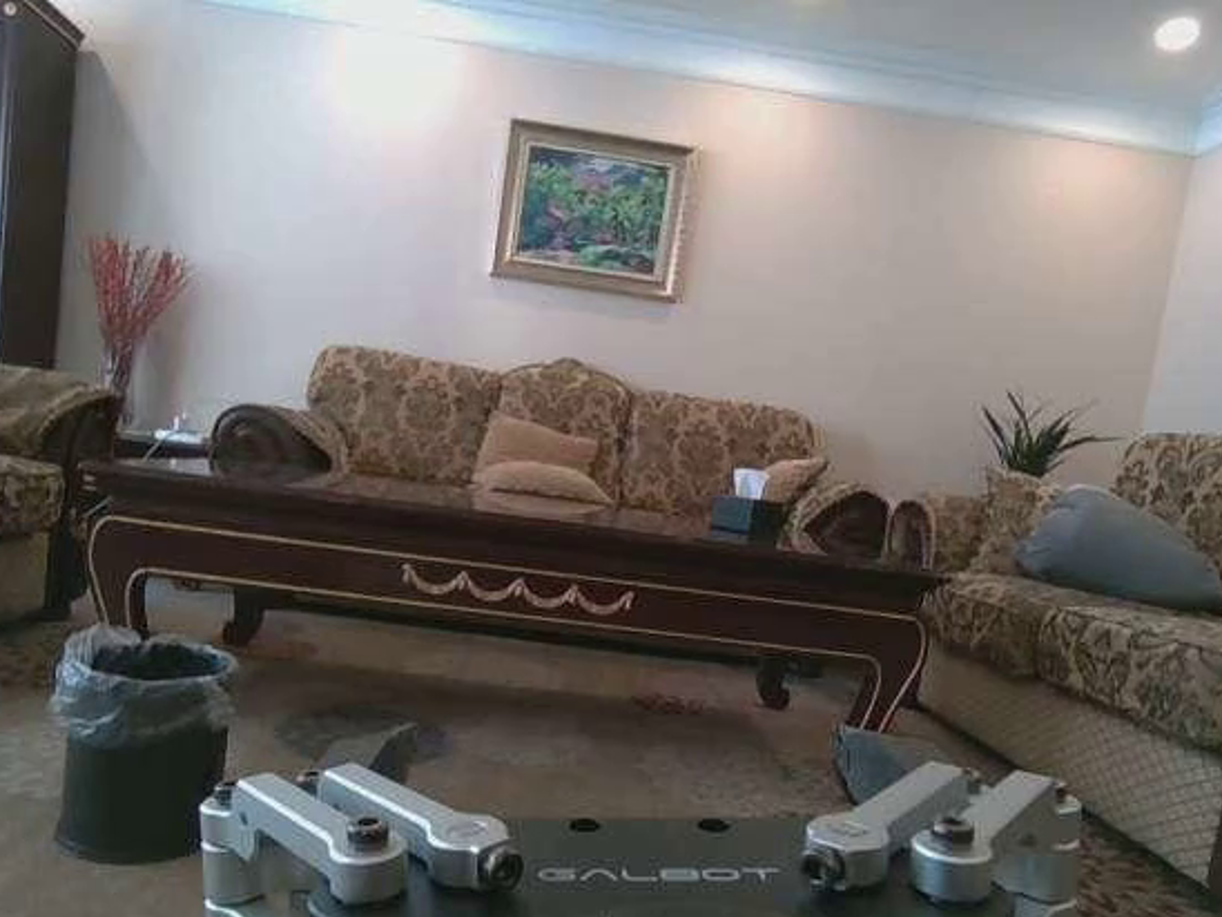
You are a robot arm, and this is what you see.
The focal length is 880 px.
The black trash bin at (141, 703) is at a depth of 117.7 cm.
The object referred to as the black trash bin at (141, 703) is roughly 33.7 cm long.
